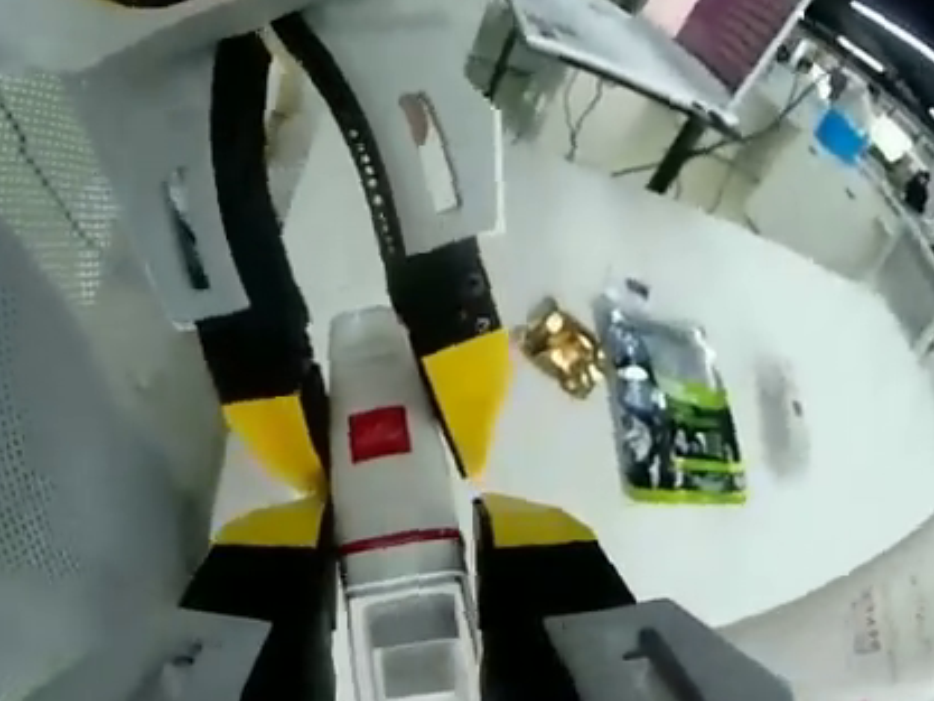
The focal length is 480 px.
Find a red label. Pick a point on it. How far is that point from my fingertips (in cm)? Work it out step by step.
Where the fingertips would meet: at (449, 486), depth ≈ 12.8 cm
Red label: at (381, 428), depth ≈ 11.4 cm
Ahead = object depth − fingertip depth = 11.4 − 12.8 = -1.4 cm
Right of the fingertips ≈ -1.8 cm
Down from the fingertips ≈ -2.2 cm
Straight-line distance = √(ahead² + right² + down²) = √((-1.4)² + (-1.8)² + (-2.2)²) = 3.2 cm
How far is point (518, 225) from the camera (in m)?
0.381
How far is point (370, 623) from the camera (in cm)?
8.1
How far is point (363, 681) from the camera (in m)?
0.072
